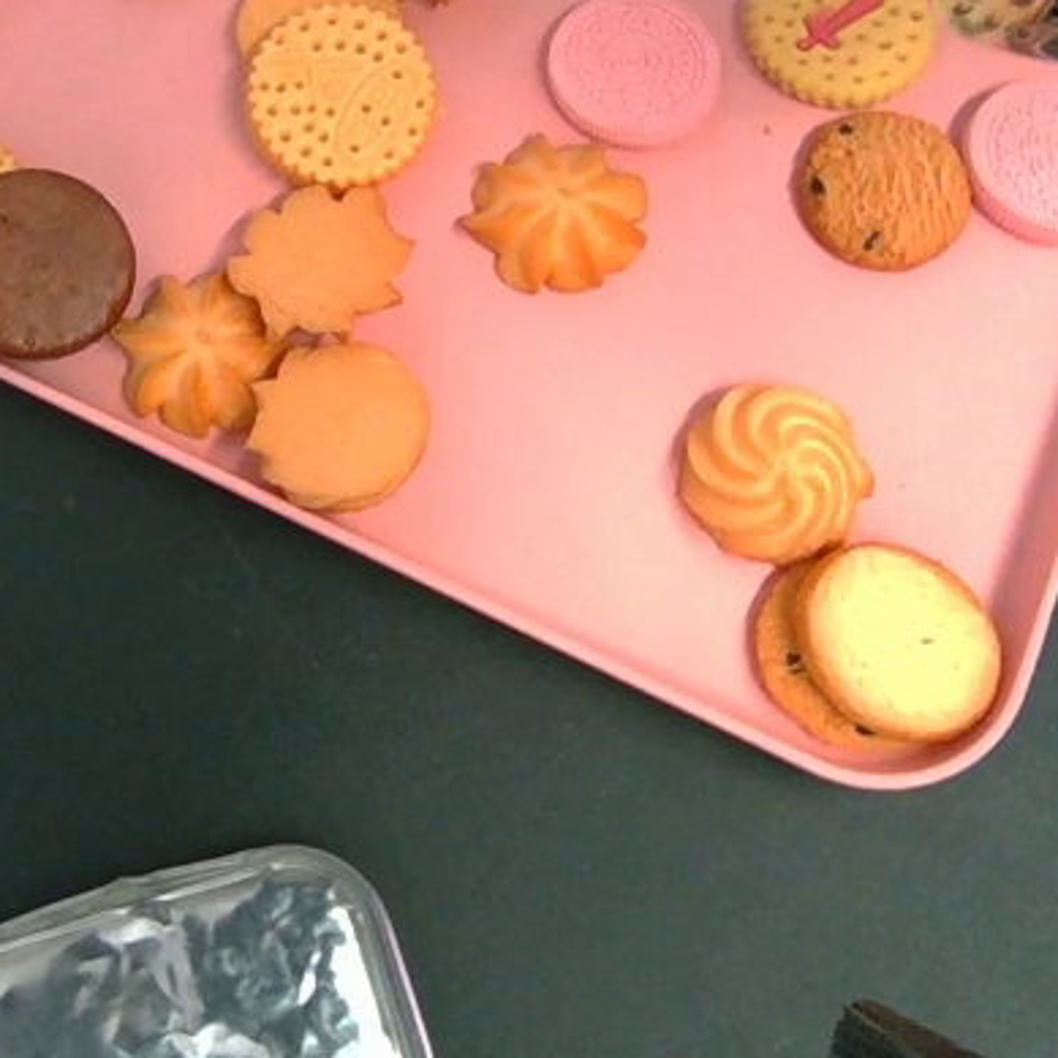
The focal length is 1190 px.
[request] Would you say the orange cookie at pixel <338, 439> is wider than 2.4 cm? Reply YES or NO.
[reply] YES
[request] What is the direct line distance between the orange cookie at pixel <338, 439> and the pink tray at pixel <66, 58>? No need to be exact.
[reply] 14 cm
[request] Depth comparison between the dark brown cookie at pixel <33, 248> and the pink tray at pixel <66, 58>: which is farther?
[reply] the pink tray
